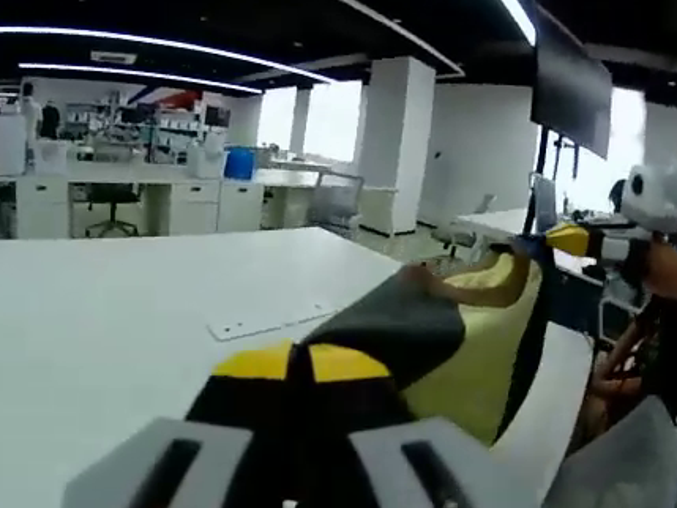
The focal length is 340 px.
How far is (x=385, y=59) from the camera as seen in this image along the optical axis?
4.464 metres

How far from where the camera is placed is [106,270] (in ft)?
2.289

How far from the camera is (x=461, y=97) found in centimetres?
501.8

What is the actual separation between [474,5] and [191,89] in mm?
5361

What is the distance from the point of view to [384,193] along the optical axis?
4282 millimetres

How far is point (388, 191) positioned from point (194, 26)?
11.978 ft

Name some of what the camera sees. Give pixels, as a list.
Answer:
- garment [441,346]
- table [14,338]

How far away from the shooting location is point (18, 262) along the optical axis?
1.846 ft

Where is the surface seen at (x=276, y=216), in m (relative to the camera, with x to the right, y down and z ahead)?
(-0.645, -0.387, 3.439)

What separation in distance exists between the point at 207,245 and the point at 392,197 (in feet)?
11.837

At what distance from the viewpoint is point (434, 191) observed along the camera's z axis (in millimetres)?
5594

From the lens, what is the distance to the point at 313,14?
333.6cm

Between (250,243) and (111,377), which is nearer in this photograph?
(111,377)

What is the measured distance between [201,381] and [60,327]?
29.5 centimetres

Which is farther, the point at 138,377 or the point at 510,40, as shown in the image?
the point at 510,40

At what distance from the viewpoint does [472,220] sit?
8.197 ft

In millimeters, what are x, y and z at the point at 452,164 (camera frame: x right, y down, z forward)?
(1978, -1452, 5320)

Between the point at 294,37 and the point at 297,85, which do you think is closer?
the point at 294,37
